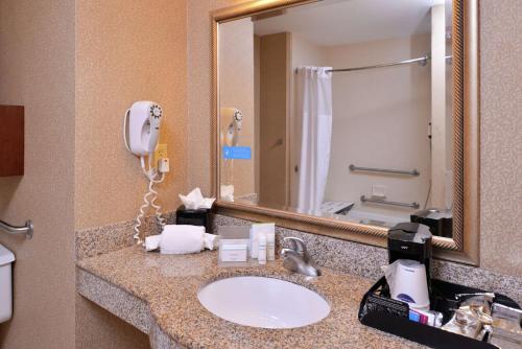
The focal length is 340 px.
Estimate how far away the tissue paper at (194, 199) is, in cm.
145.7
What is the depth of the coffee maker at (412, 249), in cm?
89.9
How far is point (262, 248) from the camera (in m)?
1.213
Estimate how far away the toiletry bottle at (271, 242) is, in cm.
124.2
